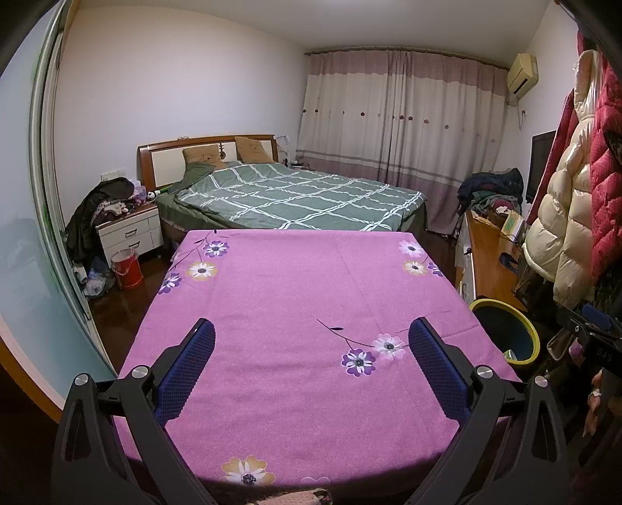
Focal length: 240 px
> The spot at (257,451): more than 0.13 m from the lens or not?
Yes
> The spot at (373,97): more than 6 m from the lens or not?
No
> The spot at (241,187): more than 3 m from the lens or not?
No
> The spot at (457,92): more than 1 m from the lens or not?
Yes
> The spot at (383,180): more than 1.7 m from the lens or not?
Yes
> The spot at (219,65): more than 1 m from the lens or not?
Yes
